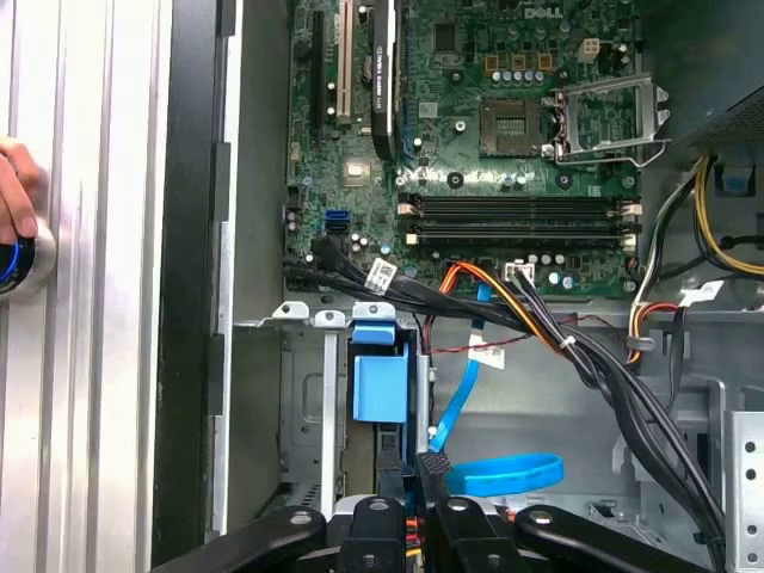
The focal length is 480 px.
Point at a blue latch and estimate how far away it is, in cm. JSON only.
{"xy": [380, 381], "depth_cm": 19.0}
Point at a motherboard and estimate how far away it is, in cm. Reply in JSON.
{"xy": [444, 148], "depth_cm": 33.4}
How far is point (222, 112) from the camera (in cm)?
18.8
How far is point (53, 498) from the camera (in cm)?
36.4
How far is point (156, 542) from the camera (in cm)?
17.7
